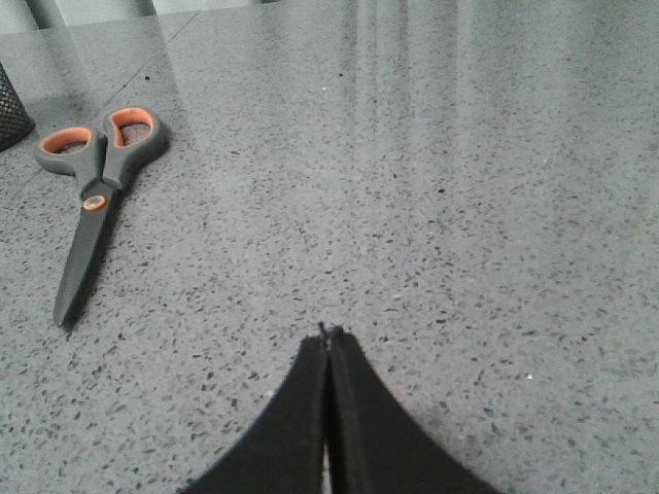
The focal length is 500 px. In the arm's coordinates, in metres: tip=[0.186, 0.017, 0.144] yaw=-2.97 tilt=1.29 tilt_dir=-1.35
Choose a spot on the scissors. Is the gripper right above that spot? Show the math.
Scissors: pixel (98, 185)
Spot straight below the gripper: (362, 461)
Error right in the image ≈ -0.129 m
Error up in the image ≈ 0.161 m
Image right, in the arm's axes = (cos(yaw), sin(yaw)) = (cos(-2.97), sin(-2.97)) = (-0.985, -0.171)
Image up, in the arm's axes = (-sin(yaw), cos(yaw)) = (0.171, -0.985)
Move = error right × image right + error up × image up = -0.129 × (-0.985, -0.171) + 0.161 × (0.171, -0.985) = (0.155, -0.137) m
Target = tip + move = (0.186, 0.017) + (0.155, -0.137) = (0.341, -0.120) m
Distance to move = √(0.155² + (-0.137)²) = 0.207 m
Lined up (within 0.02 m)? 0.207 ≥ 0.02, so no
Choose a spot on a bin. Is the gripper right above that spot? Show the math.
Bin: pixel (11, 103)
Spot straight below the gripper: (362, 461)
Error right in the image ≈ -0.223 m
Error up in the image ≈ 0.268 m
Image right, in the arm's axes = (cos(yaw), sin(yaw)) = (cos(-2.97), sin(-2.97)) = (-0.985, -0.171)
Image up, in the arm's axes = (-sin(yaw), cos(yaw)) = (0.171, -0.985)
Move = error right × image right + error up × image up = -0.223 × (-0.985, -0.171) + 0.268 × (0.171, -0.985) = (0.265, -0.226) m
Target = tip + move = (0.186, 0.017) + (0.265, -0.226) = (0.451, -0.209) m
Distance to move = √(0.265² + (-0.226)²) = 0.348 m
Lined up (within 0.02 m)? 0.348 ≥ 0.02, so no
